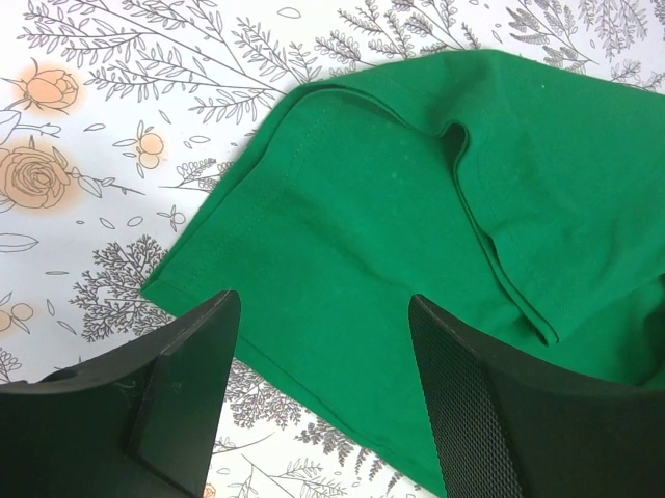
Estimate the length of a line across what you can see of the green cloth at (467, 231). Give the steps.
Actual size ≈ 25.8 cm
Edge pixels: (334, 424), (575, 75)
Size in pixels = √((575 - 334)² + (424 - 75)²) = 424 px
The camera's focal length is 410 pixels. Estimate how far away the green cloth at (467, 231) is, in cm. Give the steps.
Distance = focal length · actual size / size in pixels = 410 · 25.8 / 424 = 24.9 cm
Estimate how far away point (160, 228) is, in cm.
19.7
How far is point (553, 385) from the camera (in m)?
0.07
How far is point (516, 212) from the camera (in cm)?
25.2
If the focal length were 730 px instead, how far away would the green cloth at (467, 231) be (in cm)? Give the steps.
Distance = focal length · actual size / size in pixels = 730 · 25.8 / 424 = 44.4 cm
